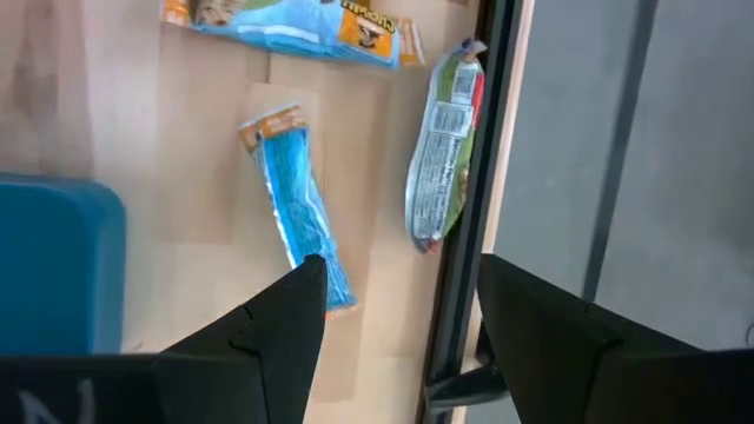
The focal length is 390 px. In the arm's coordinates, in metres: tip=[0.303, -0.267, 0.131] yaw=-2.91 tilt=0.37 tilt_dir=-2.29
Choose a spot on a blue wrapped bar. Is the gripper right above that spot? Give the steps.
Blue wrapped bar: at (298, 201)
Going straight down, the gripper lands at: (327, 211)
Offset right in the image ≈ -0.018 m
Offset up in the image ≈ 0.007 m
Image right, in the arm's axes = (cos(yaw), sin(yaw)) = (cos(-2.91), sin(-2.91)) = (-0.973, -0.230)
Image up, in the arm's axes = (-sin(yaw), cos(yaw)) = (0.230, -0.973)
Move = offset right × image right + offset up × image up = -0.018 × (-0.973, -0.230) + 0.007 × (0.230, -0.973) = (0.019, -0.003) m
New position = tip + move = (0.303, -0.267) + (0.019, -0.003) = (0.322, -0.270) m
Length of the move = √(0.019² + (-0.003)²) = 0.019 m
Lined up (within 0.02 m)? 0.019 < 0.02, so yes
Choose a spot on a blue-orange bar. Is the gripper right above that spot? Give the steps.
Blue-orange bar: at (295, 27)
Going straight down, the gripper lands at: (327, 211)
Offset right in the image ≈ -0.018 m
Offset up in the image ≈ 0.099 m
Image right, in the arm's axes = (cos(yaw), sin(yaw)) = (cos(-2.91), sin(-2.91)) = (-0.973, -0.230)
Image up, in the arm's axes = (-sin(yaw), cos(yaw)) = (0.230, -0.973)
Move = offset right × image right + offset up × image up = -0.018 × (-0.973, -0.230) + 0.099 × (0.230, -0.973) = (0.040, -0.092) m
New position = tip + move = (0.303, -0.267) + (0.040, -0.092) = (0.343, -0.359) m
Length of the move = √(0.040² + (-0.092)²) = 0.100 m
Lined up (within 0.02 m)? 0.100 ≥ 0.02, so no
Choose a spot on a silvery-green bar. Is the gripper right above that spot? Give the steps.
Silvery-green bar: at (444, 148)
Going straight down, the gripper lands at: (327, 211)
Offset right in the image ≈ 0.073 m
Offset up in the image ≈ 0.037 m
Image right, in the arm's axes = (cos(yaw), sin(yaw)) = (cos(-2.91), sin(-2.91)) = (-0.973, -0.230)
Image up, in the arm's axes = (-sin(yaw), cos(yaw)) = (0.230, -0.973)
Move = offset right × image right + offset up × image up = 0.073 × (-0.973, -0.230) + 0.037 × (0.230, -0.973) = (-0.063, -0.053) m
New position = tip + move = (0.303, -0.267) + (-0.063, -0.053) = (0.240, -0.320) m
Length of the move = √((-0.063)² + (-0.053)²) = 0.082 m
Lined up (within 0.02 m)? 0.082 ≥ 0.02, so no
